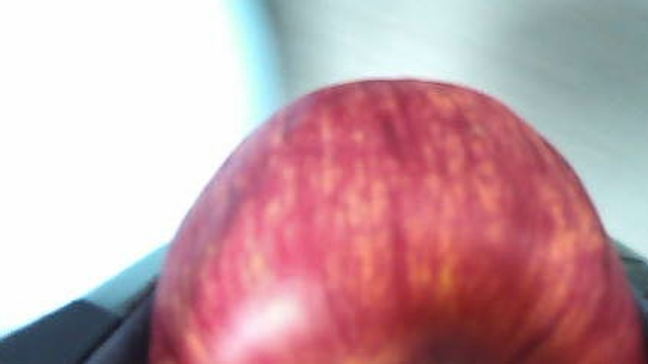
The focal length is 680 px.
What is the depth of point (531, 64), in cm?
21.5
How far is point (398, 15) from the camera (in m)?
0.222
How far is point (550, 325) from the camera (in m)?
0.078
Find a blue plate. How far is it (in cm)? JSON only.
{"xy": [47, 46], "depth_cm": 24.2}
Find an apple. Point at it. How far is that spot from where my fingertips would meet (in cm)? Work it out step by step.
Where the fingertips would meet: at (390, 236), depth ≈ 13.4 cm
Apple: at (395, 273), depth ≈ 7.4 cm
Forward = object depth − fingertip depth = 7.4 − 13.4 = -6.0 cm
Right of the fingertips ≈ 0.1 cm
Down from the fingertips ≈ -0.7 cm
Distance = √(forward² + right² + down²) = √((-6.0)² + 0.1² + (-0.7)²) = 6.0 cm
